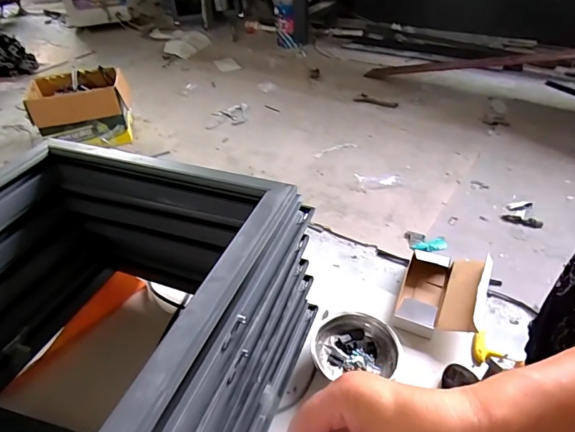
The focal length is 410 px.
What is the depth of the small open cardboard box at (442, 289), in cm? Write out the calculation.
Edge pixels: (397, 296), (486, 295)
Real span ~ 21.7 cm
Apparent span = sqrt((486 - 397)**2 + (296 - 295)**2) = 89 px
Distance = focal length * real span / apparent span = 410 * 21.7 / 89 = 100.0 cm
